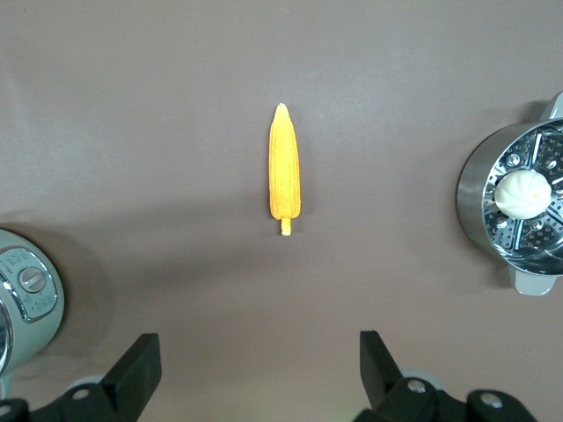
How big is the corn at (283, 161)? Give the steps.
Actual size ≈ 20.7 cm
Endpoints: (281, 104), (286, 235)
Apparent size = √((286 - 281)² + (235 - 104)²) = 131 px
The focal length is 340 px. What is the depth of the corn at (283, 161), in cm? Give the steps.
Depth = focal length × actual size / apparent size = 340 × 20.7 / 131 = 53.7 cm
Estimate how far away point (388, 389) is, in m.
0.113
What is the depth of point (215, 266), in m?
0.593
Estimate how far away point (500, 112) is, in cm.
53.0
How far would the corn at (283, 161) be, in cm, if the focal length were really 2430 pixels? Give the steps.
Depth = focal length × actual size / apparent size = 2430 × 20.7 / 131 = 384.0 cm
